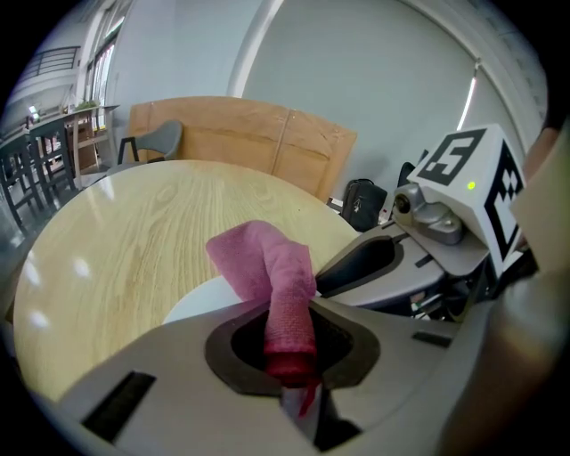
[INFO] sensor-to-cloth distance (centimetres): 10.5
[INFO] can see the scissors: NO.
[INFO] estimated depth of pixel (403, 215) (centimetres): 9.9
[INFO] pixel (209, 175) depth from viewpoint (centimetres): 28.1
